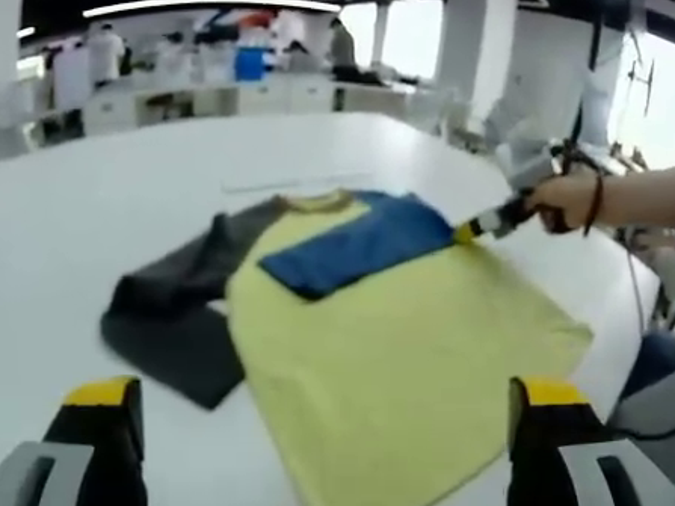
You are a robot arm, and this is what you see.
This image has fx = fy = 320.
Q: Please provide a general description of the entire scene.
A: A long-sleeved garment with a yellow body, one blue sleeve and one dark grey sleeve lies on a large white table, with the blue sleeve folded across its front. At the right, a person's hand holds a black device with a yellow tip near the garment. The background shows a bright, blurred room with white counters, windows and several people.
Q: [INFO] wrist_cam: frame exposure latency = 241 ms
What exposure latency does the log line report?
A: 241 ms
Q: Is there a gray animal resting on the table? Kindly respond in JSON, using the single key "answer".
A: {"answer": "no"}
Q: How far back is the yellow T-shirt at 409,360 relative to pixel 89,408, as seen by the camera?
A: approximately 206 mm
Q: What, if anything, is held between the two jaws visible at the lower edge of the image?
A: Nothing is held between the two jaws.
